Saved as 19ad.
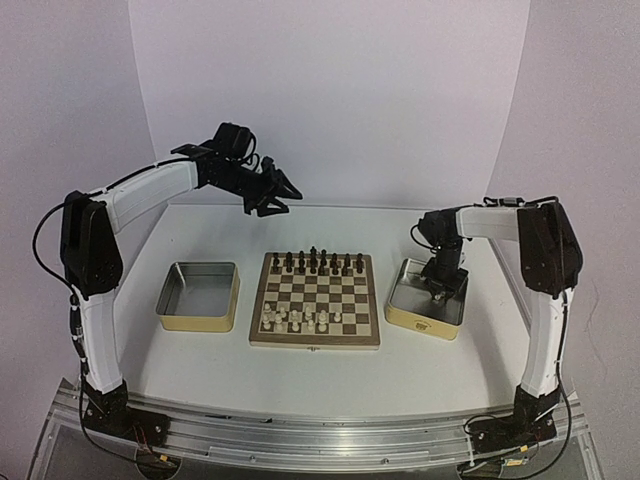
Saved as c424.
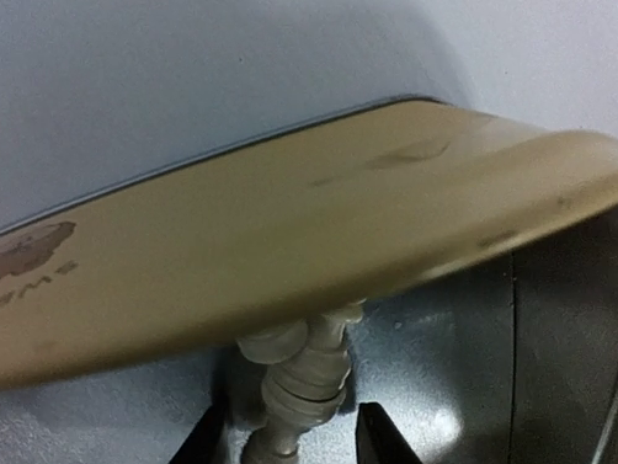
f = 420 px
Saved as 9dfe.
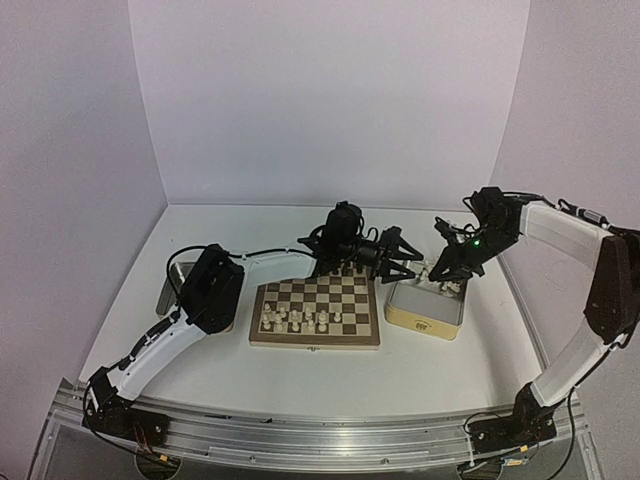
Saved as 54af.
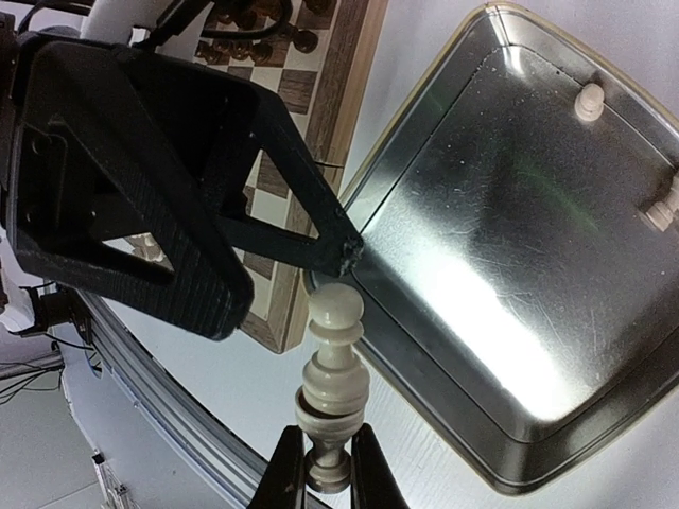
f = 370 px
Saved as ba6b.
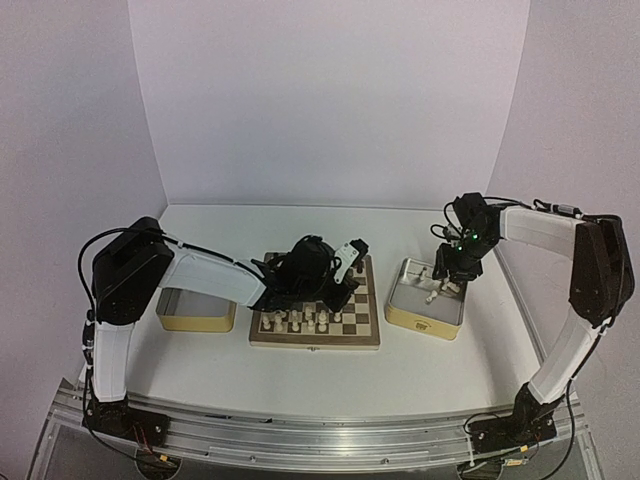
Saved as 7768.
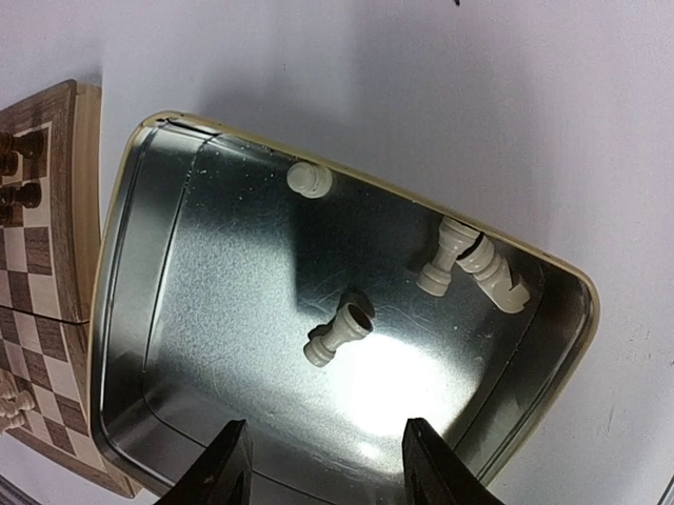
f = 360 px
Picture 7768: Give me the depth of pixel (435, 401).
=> around 6.6 inches
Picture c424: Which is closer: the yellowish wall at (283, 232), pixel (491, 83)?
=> the yellowish wall at (283, 232)
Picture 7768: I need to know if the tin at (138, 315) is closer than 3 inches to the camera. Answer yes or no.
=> no
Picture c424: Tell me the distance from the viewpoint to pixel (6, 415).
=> around 3.7 inches
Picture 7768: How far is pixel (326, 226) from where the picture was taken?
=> around 6.5 inches
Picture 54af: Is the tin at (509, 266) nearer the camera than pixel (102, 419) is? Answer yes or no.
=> yes
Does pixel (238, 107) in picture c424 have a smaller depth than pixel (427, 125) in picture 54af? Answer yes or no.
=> yes
